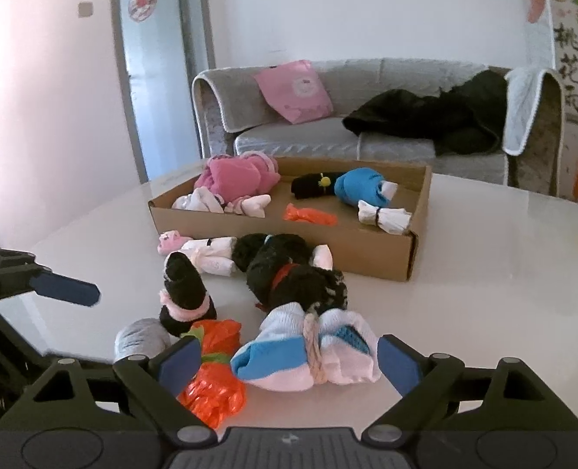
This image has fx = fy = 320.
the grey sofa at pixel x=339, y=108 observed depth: 1674 mm.
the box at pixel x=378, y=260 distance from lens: 269 mm.
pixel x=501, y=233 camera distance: 336 mm.
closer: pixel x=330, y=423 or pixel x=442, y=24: Pixel x=330, y=423.
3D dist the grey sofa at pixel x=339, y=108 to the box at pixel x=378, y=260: 1592 mm.
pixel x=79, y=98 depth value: 1224 mm.
